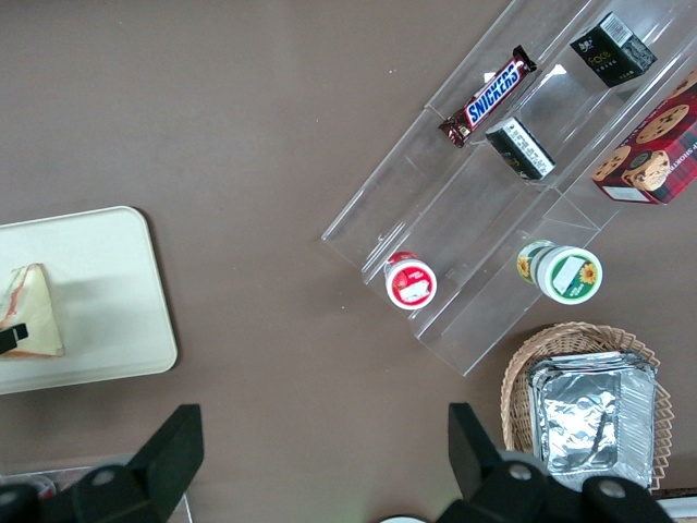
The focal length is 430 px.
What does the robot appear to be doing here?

Handling or sorting food items

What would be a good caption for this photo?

Robot grippers reach over a brown table holding a white tray, a clear rack of small packages and a foil-covered item in a wicker basket.

How far off is the tray @ (109,282) from whoever took this picture? Roughly is fine. Tell me briefly.

Approximately 64 cm.

distance camera point (332,220)
Roughly is fine. Tell me briefly.

61 cm or so.

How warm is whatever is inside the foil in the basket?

The photo can't show how warm the contents of the foil are, so I can't tell.

